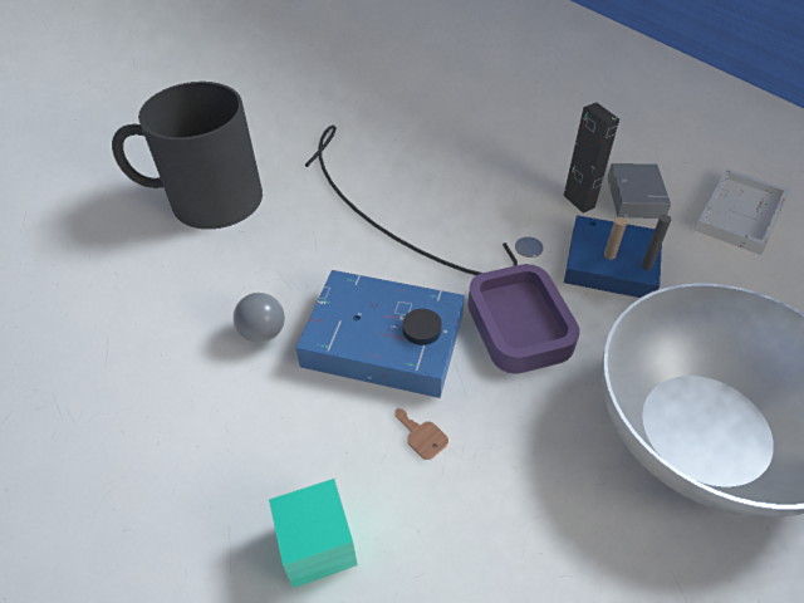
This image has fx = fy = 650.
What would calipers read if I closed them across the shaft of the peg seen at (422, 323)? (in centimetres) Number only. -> 3.0
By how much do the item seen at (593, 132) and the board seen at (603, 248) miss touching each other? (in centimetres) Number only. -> 2.4
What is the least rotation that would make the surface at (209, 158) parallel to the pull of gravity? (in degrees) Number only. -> 0
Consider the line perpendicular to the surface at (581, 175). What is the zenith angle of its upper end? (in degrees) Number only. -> 90
